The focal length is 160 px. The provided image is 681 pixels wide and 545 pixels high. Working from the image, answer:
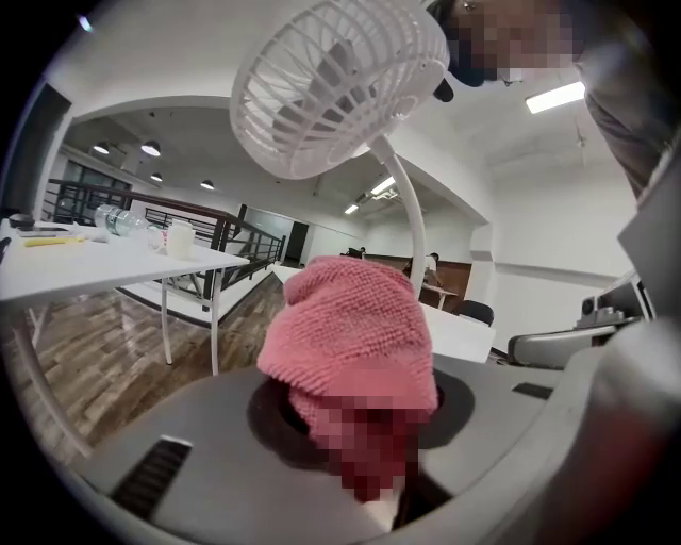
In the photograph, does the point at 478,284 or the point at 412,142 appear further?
the point at 478,284

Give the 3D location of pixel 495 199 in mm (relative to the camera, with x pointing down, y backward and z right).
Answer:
(-1174, -2185, 2516)

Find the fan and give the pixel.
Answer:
[342,85]

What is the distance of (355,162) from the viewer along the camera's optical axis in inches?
144.41

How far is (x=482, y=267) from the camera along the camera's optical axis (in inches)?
91.23

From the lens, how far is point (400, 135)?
1496 millimetres

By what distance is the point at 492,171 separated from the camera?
210.5cm

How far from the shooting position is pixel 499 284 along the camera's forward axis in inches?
81.46

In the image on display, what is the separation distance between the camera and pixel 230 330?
111.7 centimetres

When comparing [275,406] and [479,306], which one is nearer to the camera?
[275,406]

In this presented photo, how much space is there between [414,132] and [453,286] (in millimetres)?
2772

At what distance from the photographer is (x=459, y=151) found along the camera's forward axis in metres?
1.83

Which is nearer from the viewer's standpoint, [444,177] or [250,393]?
[250,393]

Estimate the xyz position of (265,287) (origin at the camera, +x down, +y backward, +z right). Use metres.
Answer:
(0.412, -2.655, -1.607)

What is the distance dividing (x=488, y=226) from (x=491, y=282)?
0.94 metres

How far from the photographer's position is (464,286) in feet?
8.81

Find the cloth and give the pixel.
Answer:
(350, 330)

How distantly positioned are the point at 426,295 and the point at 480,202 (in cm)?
218.3

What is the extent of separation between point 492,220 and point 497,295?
49.08 inches
